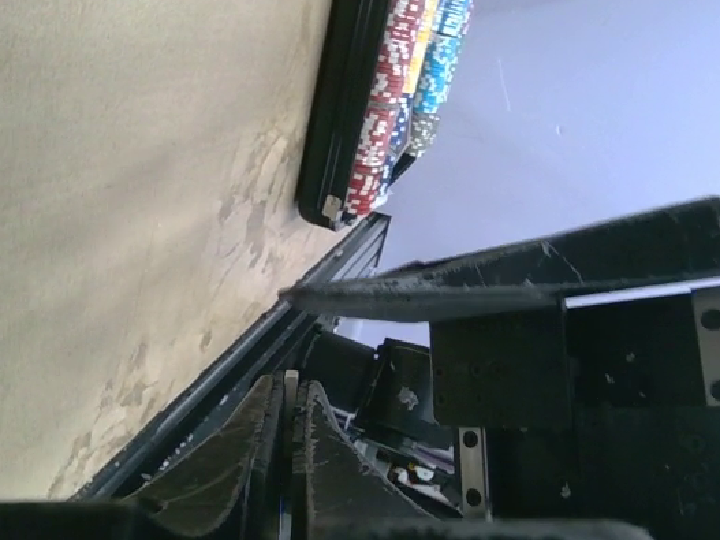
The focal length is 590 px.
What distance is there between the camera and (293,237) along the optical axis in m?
0.427

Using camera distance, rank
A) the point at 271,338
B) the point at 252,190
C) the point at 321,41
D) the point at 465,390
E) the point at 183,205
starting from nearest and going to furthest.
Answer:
the point at 465,390, the point at 183,205, the point at 252,190, the point at 321,41, the point at 271,338

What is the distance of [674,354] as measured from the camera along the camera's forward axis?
17.4 cm

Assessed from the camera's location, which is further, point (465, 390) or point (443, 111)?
point (443, 111)

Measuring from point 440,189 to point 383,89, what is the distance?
0.394m

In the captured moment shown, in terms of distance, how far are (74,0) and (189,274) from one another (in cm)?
14.5

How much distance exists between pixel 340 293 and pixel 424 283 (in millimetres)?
23

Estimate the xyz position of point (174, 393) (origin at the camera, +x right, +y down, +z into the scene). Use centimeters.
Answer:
(-10.2, 6.7, 31.2)

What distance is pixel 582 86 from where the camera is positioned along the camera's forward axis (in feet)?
2.193

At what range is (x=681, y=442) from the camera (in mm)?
161

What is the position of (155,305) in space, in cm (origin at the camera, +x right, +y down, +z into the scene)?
(-9.3, 1.6, 25.9)

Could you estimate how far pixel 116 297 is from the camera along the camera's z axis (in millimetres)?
226

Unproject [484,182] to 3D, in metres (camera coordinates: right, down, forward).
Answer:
(0.151, -0.106, 0.735)

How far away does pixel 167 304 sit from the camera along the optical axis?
27.0 centimetres

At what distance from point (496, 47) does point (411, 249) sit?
10.39 inches

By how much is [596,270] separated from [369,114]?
0.238m

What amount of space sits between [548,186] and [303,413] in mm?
657

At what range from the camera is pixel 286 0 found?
28.7cm

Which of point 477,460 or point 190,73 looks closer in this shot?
point 477,460

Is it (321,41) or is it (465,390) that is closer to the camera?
(465,390)

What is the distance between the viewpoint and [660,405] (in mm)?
174

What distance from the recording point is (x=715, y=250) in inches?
6.17

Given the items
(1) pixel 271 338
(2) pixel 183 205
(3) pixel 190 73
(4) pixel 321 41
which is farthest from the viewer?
(1) pixel 271 338
